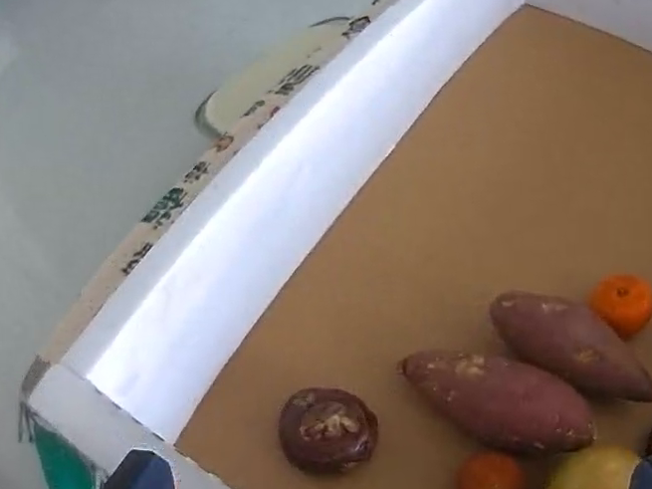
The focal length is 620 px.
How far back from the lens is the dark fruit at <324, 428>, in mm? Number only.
258

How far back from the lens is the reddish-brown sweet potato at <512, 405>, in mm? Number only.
254

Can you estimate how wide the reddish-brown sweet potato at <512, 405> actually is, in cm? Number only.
3.9

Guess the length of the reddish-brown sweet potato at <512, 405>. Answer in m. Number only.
0.086

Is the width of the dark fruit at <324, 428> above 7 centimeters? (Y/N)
N

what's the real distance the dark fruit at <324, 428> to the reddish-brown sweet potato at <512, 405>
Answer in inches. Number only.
3.2

